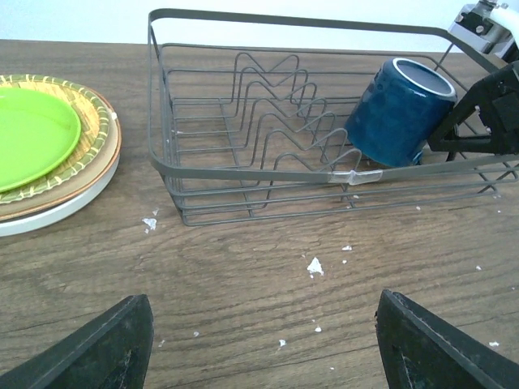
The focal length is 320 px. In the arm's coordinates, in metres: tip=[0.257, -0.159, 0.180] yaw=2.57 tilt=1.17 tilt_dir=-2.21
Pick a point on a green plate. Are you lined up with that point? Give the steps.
Green plate: pixel (40, 127)
Spot straight below the gripper: below the image
Gap right in the image: about -0.202 m
Gap up in the image: about 0.222 m
Image right, in the arm's axes = (cos(yaw), sin(yaw)) = (cos(2.57), sin(2.57)) = (-0.841, 0.541)
Image up, in the arm's axes = (-sin(yaw), cos(yaw)) = (-0.541, -0.841)
Move = gap right * image right + gap up * image up = -0.202 * (-0.841, 0.541) + 0.222 * (-0.541, -0.841) = (0.050, -0.296) m
New position = tip + move = (0.257, -0.159) + (0.050, -0.296) = (0.307, -0.455) m
Distance to move = sqrt(0.050^2 + (-0.296)^2) = 0.300 m
Lined up (within 0.02 m)? 0.300 >= 0.02, so no
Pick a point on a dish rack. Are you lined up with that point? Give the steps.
Dish rack: pixel (249, 145)
Spot straight below the gripper: below the image
Gap right in the image: about 0.007 m
Gap up in the image: about 0.279 m
Image right, in the arm's axes = (cos(yaw), sin(yaw)) = (cos(2.57), sin(2.57)) = (-0.841, 0.541)
Image up, in the arm's axes = (-sin(yaw), cos(yaw)) = (-0.541, -0.841)
Move = gap right * image right + gap up * image up = 0.007 * (-0.841, 0.541) + 0.279 * (-0.541, -0.841) = (-0.157, -0.231) m
New position = tip + move = (0.257, -0.159) + (-0.157, -0.231) = (0.100, -0.390) m
Distance to move = sqrt((-0.157)^2 + (-0.231)^2) = 0.279 m
Lined up (within 0.02 m)? 0.279 >= 0.02, so no
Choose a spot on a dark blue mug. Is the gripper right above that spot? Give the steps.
Dark blue mug: pixel (404, 103)
Spot straight below the gripper: below the image
Gap right in the image: about 0.144 m
Gap up in the image: about 0.229 m
Image right, in the arm's axes = (cos(yaw), sin(yaw)) = (cos(2.57), sin(2.57)) = (-0.841, 0.541)
Image up, in the arm's axes = (-sin(yaw), cos(yaw)) = (-0.541, -0.841)
Move = gap right * image right + gap up * image up = 0.144 * (-0.841, 0.541) + 0.229 * (-0.541, -0.841) = (-0.245, -0.115) m
New position = tip + move = (0.257, -0.159) + (-0.245, -0.115) = (0.012, -0.274) m
Distance to move = sqrt((-0.245)^2 + (-0.115)^2) = 0.271 m
Lined up (within 0.02 m)? 0.271 >= 0.02, so no
